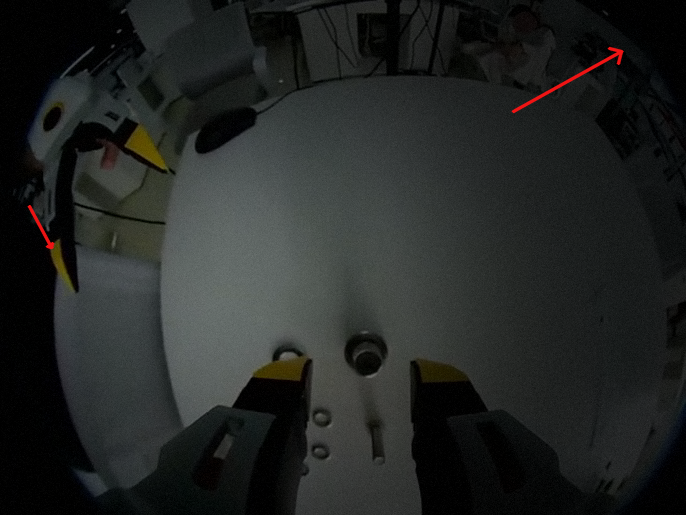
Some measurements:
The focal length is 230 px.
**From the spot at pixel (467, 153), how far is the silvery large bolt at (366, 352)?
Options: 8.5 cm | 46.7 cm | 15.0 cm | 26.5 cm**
26.5 cm

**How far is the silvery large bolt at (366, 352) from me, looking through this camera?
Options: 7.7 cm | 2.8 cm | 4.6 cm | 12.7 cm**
12.7 cm

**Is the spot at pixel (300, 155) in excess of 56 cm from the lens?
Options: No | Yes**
No

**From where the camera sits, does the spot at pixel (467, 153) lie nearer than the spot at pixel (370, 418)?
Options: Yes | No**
No

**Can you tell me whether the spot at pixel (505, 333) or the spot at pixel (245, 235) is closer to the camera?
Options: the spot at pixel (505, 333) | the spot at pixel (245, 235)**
the spot at pixel (505, 333)

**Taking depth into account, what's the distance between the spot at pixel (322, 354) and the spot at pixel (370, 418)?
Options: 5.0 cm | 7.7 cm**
7.7 cm

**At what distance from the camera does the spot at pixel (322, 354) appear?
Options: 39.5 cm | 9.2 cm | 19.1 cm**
19.1 cm

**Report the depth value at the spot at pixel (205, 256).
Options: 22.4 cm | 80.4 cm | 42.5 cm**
22.4 cm

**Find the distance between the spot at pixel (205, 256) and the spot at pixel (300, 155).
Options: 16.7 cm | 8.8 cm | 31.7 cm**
16.7 cm

